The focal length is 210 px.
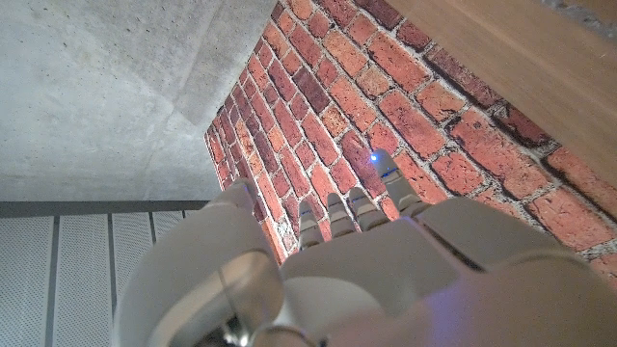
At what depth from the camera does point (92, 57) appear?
0.771 metres

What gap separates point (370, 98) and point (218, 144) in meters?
0.791

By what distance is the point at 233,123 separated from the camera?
39.56 inches

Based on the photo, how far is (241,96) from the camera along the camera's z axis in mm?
983

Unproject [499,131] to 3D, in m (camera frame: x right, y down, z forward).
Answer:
(0.380, -0.085, 0.416)

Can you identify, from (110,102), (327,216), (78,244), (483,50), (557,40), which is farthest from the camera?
(78,244)

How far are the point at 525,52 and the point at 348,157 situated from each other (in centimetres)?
38.1

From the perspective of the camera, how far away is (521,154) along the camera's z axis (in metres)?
0.395

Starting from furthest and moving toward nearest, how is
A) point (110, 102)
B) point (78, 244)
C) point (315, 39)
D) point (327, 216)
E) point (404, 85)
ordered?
point (78, 244) → point (110, 102) → point (315, 39) → point (327, 216) → point (404, 85)

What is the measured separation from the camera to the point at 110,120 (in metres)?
0.955

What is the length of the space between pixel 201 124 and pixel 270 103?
1.739 feet

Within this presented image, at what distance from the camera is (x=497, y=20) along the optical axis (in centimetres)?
27.5

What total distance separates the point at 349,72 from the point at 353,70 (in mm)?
12

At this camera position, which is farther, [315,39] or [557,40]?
[315,39]

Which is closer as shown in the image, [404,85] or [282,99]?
[404,85]

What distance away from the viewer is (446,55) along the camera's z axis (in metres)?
0.483

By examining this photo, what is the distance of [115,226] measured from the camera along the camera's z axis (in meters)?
1.258

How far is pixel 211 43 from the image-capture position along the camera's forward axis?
896 mm

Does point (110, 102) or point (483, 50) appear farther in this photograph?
point (110, 102)

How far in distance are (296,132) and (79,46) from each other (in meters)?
0.789

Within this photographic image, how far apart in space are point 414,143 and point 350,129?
0.572ft

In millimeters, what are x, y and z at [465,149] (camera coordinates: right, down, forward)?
(335, -56, 446)

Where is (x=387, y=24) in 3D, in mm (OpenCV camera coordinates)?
(224, -381, 576)
